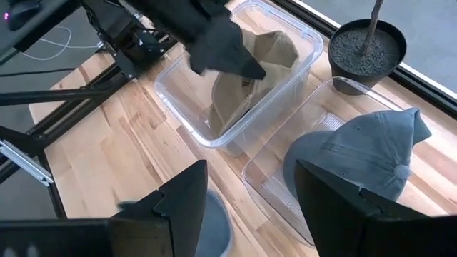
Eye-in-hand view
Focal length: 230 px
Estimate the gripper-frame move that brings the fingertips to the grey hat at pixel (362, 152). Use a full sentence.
Shift 16.3 cm to the right, 8.1 cm down and 18.1 cm forward.

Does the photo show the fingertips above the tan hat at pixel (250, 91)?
No.

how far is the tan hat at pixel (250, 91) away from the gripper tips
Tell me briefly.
About 27.1 cm.

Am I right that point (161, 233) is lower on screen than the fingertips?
Yes.

